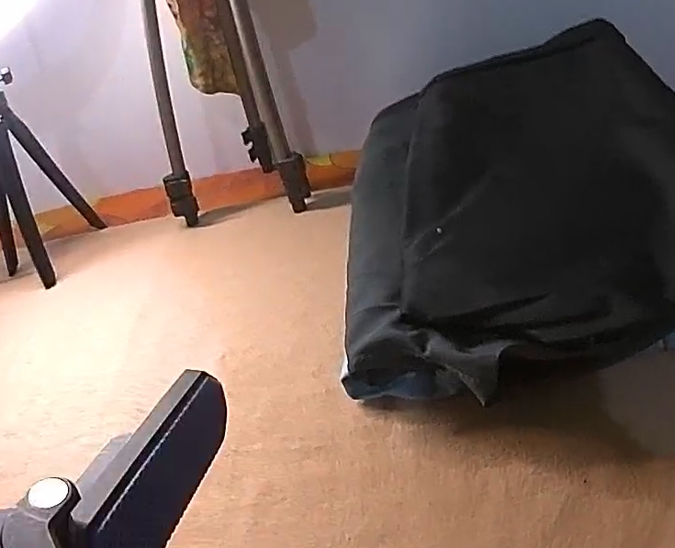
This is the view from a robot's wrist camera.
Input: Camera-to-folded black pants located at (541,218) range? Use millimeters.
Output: About 283 mm.
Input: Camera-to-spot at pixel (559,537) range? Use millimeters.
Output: About 235 mm.
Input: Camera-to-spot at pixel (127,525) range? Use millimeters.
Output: About 77 mm.
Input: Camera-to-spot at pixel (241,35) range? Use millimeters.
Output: About 454 mm.
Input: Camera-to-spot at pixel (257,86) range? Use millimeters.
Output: About 492 mm.
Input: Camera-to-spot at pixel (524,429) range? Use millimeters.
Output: About 289 mm.
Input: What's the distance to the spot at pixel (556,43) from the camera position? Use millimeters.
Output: About 380 mm.
